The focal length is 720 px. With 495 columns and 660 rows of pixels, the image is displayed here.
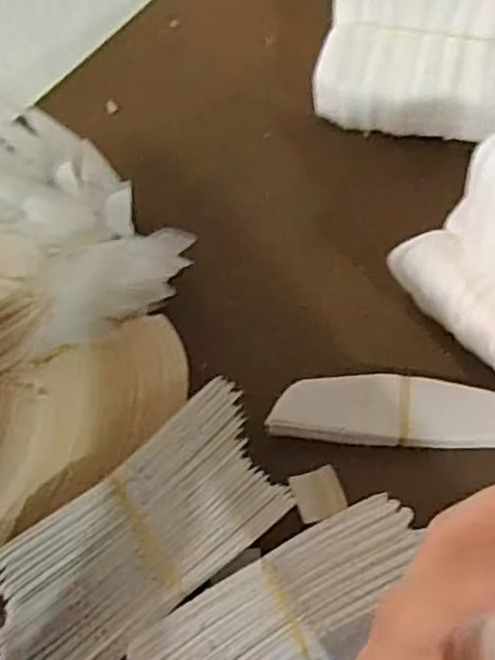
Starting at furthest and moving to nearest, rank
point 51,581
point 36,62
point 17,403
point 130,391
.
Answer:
point 36,62, point 130,391, point 17,403, point 51,581

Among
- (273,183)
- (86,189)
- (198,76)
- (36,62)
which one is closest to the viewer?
(86,189)

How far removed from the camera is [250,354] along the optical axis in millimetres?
550

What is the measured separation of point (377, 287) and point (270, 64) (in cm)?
28.8

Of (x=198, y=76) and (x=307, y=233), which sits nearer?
(x=307, y=233)

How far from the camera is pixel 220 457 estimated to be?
18.49 inches

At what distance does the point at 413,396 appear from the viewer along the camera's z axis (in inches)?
20.00

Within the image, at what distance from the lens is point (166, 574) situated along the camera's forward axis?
42.3cm

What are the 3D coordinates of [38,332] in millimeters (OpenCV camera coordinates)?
(-121, 2, 425)

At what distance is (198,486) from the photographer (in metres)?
0.455

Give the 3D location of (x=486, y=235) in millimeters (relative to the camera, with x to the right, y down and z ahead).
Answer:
(144, -57, 432)

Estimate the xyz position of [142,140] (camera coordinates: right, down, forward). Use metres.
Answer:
(-0.093, -0.169, 0.660)

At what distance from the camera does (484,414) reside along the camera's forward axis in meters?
0.495

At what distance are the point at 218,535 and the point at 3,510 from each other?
0.128 metres

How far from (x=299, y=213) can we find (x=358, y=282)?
87 millimetres

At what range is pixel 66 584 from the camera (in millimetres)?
406

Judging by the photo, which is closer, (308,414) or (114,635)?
(114,635)

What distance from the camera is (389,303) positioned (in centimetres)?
58.2

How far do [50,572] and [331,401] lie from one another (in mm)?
217

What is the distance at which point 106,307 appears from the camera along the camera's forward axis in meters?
0.494

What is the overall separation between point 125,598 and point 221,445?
113mm

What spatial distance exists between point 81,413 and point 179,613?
5.74 inches
